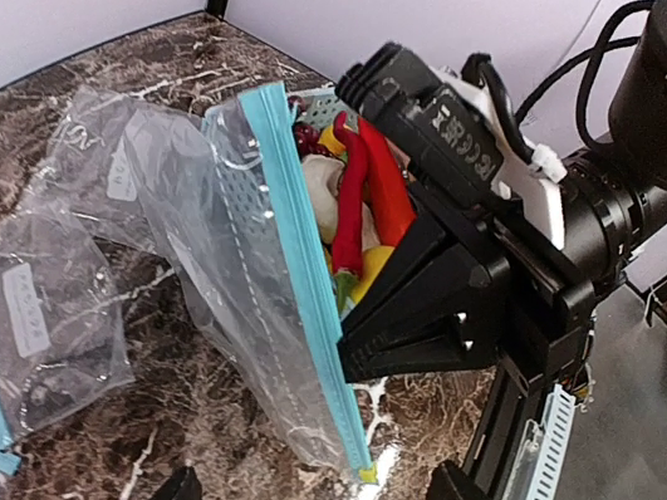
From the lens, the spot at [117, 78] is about 50.8 cm away.
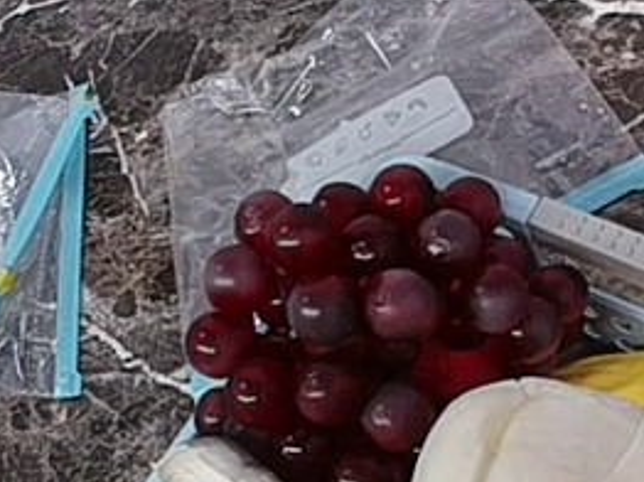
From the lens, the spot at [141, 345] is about 41.8 cm away.
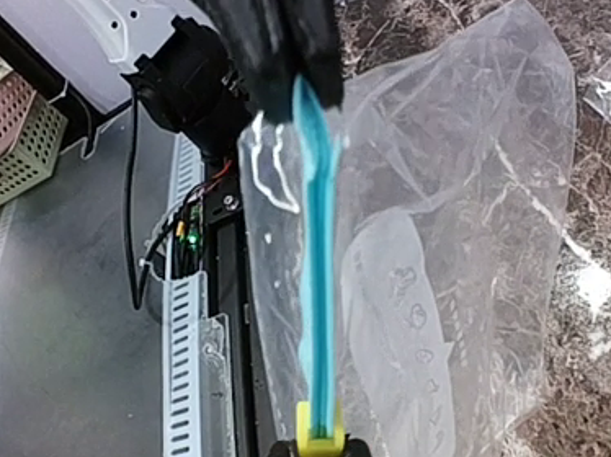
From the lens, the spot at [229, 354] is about 42.8 cm away.
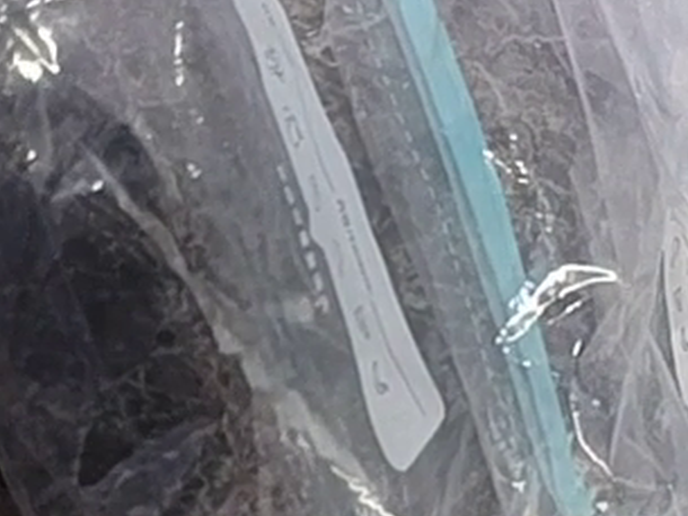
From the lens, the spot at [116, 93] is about 12.5 cm away.
